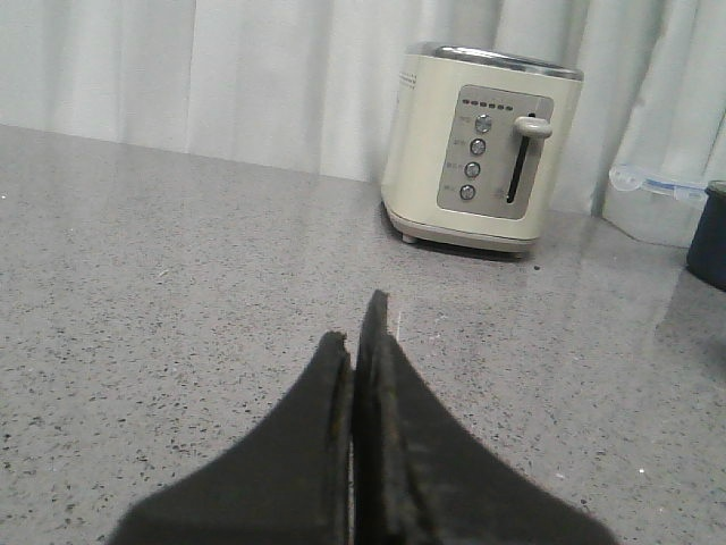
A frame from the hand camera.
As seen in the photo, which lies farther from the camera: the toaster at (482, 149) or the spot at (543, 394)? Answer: the toaster at (482, 149)
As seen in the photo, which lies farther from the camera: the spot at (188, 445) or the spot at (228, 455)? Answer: the spot at (188, 445)
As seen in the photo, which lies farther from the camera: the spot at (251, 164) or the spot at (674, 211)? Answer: the spot at (251, 164)
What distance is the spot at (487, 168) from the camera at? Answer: around 49.1 cm
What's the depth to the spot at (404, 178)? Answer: around 52.2 cm
